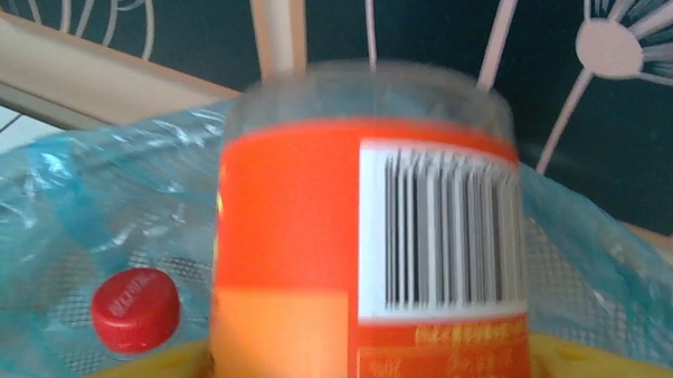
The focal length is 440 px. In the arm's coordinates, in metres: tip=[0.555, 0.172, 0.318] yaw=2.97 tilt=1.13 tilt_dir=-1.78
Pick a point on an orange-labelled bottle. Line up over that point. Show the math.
Orange-labelled bottle: at (369, 281)
Where the gripper would land: (367, 358)
Gap right in the image ≈ -0.003 m
Gap up in the image ≈ -0.001 m
Image right, in the arm's axes = (cos(yaw), sin(yaw)) = (cos(2.97), sin(2.97)) = (-0.985, 0.171)
Image up, in the arm's axes = (-sin(yaw), cos(yaw)) = (-0.171, -0.985)
Move = gap right × image right + gap up × image up = -0.003 × (-0.985, 0.171) + (-0.001) × (-0.171, -0.985) = (0.003, 0.000) m
New position = tip + move = (0.555, 0.172) + (0.003, 0.000) = (0.558, 0.172) m
Length of the move = √(0.003² + 0.000²) = 0.003 m
Already lined up (within 0.02 m)? 0.003 < 0.02, so yes
